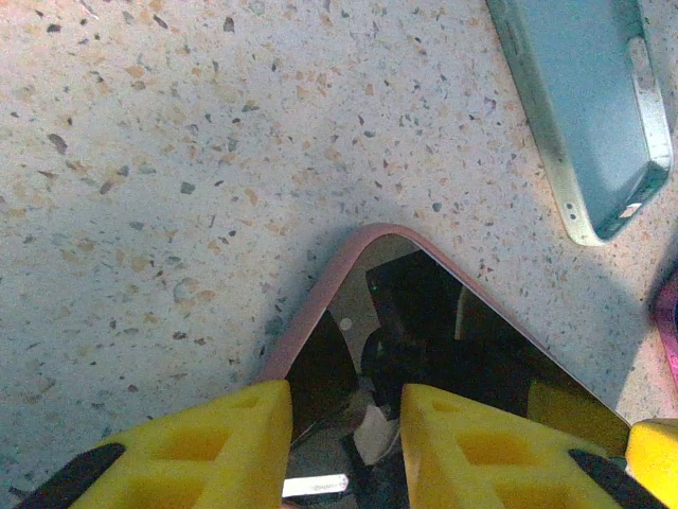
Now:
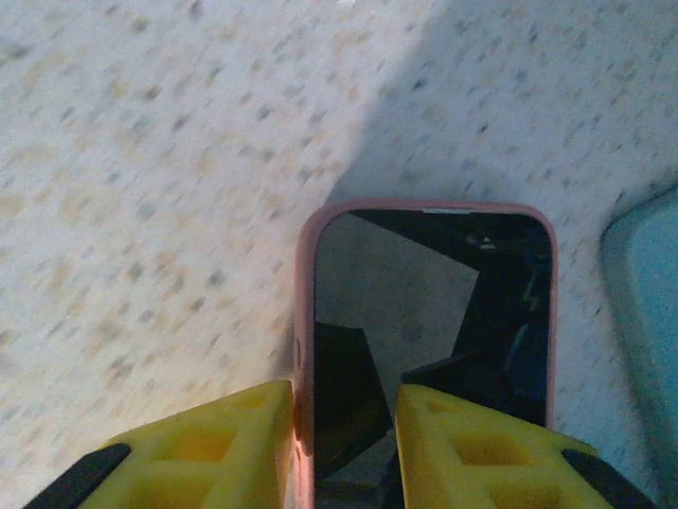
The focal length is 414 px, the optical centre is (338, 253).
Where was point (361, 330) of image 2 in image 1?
moved
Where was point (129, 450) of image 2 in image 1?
on the gripper
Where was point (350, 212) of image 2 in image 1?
moved
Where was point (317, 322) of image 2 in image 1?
moved
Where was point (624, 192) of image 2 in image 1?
out of view
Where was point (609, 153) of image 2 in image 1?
out of view
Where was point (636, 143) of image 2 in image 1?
out of view
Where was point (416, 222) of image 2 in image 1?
moved
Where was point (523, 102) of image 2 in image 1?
out of view
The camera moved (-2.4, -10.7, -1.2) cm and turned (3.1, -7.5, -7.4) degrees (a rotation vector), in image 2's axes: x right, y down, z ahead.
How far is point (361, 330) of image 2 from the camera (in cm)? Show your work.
In image 1: it moved, so can't triangulate
Depth by eye ≈ 10.0 cm
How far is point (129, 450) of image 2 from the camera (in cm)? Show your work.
In image 1: it moves with the camera, so can't triangulate
Depth by eye ≈ 6.3 cm
